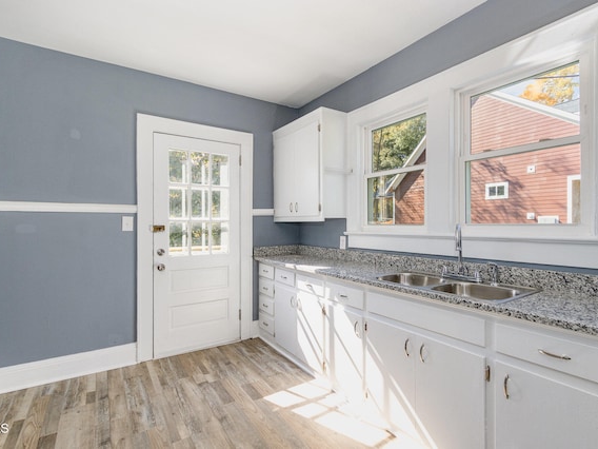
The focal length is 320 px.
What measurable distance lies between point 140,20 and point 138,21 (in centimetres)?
2

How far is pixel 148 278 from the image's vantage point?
2941 millimetres

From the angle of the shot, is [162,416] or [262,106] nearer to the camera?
[162,416]

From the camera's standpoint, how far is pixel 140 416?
2.11m

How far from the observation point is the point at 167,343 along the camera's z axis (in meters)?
3.03

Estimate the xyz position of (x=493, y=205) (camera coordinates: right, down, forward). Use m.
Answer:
(1.25, -0.12, 2.02)

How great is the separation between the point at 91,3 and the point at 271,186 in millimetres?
2082

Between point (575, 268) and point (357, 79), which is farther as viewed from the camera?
point (357, 79)

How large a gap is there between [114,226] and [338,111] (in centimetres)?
224

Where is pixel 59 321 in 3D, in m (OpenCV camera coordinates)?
(-1.89, 0.77, 2.63)

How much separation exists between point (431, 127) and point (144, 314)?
2834 millimetres

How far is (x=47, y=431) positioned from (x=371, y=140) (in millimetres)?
3063

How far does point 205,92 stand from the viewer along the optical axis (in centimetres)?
324

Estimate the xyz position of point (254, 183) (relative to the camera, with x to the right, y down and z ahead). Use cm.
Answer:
(-48, -44, 352)

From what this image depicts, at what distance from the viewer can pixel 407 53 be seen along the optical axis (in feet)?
8.05

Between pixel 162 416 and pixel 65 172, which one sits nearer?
pixel 162 416

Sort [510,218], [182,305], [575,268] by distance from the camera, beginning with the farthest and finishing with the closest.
[182,305] → [510,218] → [575,268]

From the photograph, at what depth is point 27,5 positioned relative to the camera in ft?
6.85

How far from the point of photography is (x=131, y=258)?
289 cm

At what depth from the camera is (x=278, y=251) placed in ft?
12.0

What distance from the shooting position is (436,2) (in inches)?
77.8

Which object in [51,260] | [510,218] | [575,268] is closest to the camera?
[575,268]

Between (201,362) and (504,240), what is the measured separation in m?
2.59
